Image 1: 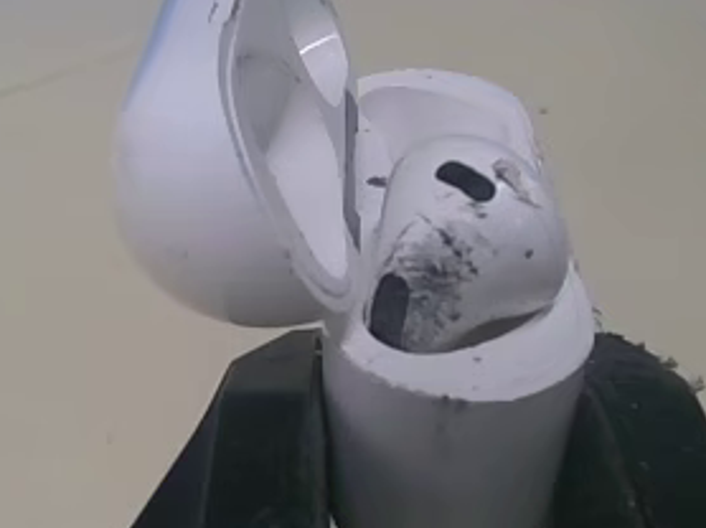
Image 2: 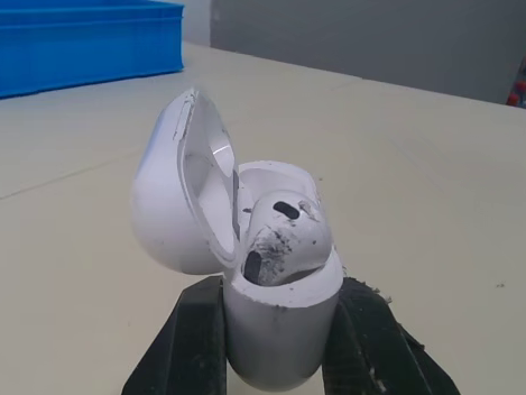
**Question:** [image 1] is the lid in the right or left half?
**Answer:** left

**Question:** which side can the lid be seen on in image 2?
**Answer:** left

